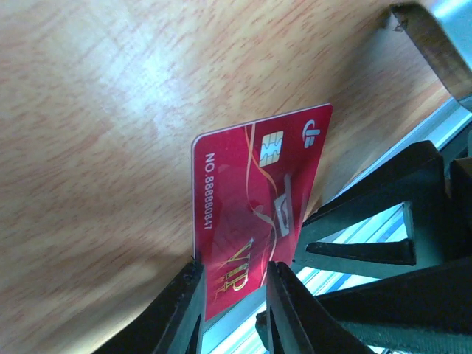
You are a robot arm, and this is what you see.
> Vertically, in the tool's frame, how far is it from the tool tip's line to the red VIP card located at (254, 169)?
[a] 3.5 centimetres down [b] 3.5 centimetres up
b
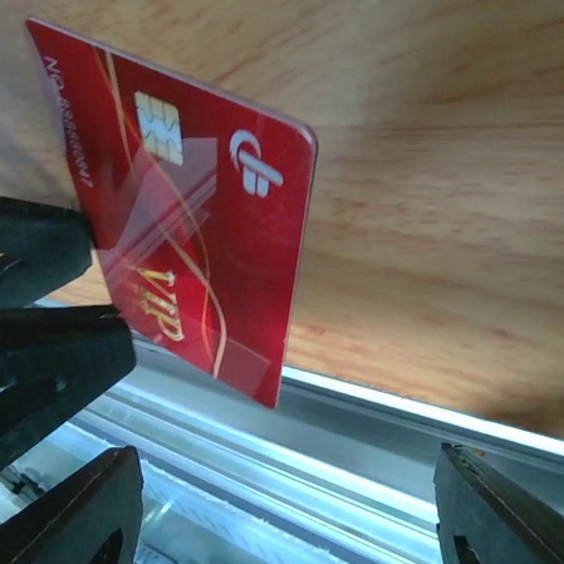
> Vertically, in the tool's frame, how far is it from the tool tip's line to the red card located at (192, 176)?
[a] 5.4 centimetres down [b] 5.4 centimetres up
b
